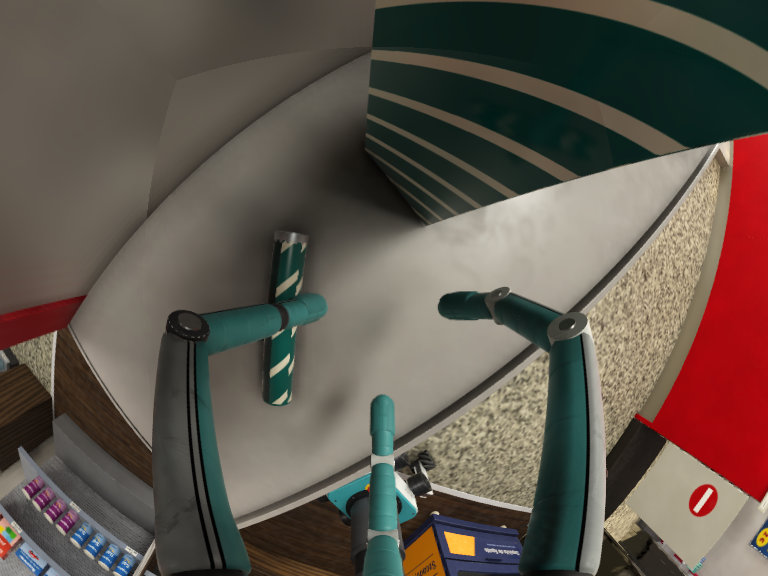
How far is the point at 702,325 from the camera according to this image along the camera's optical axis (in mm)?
1196

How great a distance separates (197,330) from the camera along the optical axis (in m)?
0.08

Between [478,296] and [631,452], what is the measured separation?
2295mm

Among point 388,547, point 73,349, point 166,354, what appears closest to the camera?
point 166,354

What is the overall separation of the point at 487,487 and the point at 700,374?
148.0 centimetres

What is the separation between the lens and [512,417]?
1.32 m

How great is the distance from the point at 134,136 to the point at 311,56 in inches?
5.30

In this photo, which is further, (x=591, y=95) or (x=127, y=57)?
(x=127, y=57)

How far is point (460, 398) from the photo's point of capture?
245mm

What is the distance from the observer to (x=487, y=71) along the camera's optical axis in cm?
5.7

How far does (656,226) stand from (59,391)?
8.787 feet

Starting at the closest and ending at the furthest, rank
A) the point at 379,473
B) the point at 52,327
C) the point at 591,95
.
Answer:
1. the point at 591,95
2. the point at 379,473
3. the point at 52,327

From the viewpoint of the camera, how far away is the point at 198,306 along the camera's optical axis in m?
0.22

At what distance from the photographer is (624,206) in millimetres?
236

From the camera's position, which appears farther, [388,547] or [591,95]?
[388,547]

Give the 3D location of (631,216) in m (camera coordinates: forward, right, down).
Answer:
(0.238, 0.255, -0.074)

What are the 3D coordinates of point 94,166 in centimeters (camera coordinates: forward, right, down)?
(11.5, -17.4, -7.3)

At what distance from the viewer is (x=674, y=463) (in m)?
0.96

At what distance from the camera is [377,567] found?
0.263 feet

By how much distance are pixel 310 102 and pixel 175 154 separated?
0.11 m

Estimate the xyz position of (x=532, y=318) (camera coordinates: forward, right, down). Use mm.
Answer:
(100, 52, 11)

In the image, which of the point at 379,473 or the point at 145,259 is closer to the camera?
the point at 379,473

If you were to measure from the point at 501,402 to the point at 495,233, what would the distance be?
1307mm
